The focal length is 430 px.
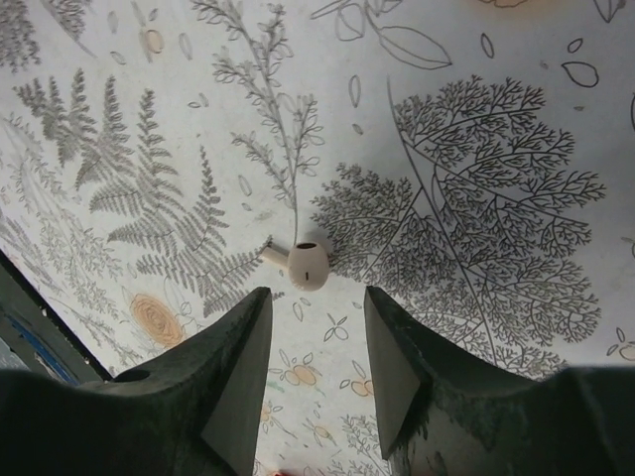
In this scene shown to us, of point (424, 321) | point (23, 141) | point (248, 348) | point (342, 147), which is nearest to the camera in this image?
point (248, 348)

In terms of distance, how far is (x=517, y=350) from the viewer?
144mm

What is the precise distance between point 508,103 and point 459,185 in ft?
0.086

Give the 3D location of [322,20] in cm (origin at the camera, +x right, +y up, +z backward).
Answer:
(0.2, 6.0, -11.9)

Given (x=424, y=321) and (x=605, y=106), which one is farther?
(x=424, y=321)

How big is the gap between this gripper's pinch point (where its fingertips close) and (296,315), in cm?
4.3

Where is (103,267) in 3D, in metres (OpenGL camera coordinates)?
(-0.124, -0.017, -0.248)

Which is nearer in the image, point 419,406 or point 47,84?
point 419,406

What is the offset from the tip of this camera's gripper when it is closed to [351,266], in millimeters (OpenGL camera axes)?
(12, 9, -11)

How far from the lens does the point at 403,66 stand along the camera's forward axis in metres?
0.116

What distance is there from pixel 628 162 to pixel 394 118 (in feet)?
0.195

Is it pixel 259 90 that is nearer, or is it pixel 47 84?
pixel 259 90

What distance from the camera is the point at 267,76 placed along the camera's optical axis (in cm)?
13.6

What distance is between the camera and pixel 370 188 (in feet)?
0.457

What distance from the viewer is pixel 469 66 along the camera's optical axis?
108 mm

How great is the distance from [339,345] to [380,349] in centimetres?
8.0

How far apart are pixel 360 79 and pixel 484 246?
6.2cm

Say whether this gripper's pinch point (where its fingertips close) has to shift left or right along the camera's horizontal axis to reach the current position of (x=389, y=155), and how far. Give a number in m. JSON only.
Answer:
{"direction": "right", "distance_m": 0.022}

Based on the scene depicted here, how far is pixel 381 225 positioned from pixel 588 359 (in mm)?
78

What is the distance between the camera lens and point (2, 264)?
31.7cm

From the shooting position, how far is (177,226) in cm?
19.7

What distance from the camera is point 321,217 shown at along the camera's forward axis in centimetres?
15.5

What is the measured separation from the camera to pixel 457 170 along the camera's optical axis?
4.84 inches

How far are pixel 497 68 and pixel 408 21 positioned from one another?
2.6 cm

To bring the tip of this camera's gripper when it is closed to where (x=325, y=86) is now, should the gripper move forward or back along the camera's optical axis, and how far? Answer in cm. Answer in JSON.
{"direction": "back", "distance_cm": 2.0}

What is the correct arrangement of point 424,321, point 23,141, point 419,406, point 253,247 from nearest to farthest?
point 419,406 → point 424,321 → point 253,247 → point 23,141

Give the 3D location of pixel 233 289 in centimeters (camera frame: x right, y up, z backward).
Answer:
(-3.9, -2.4, -20.1)
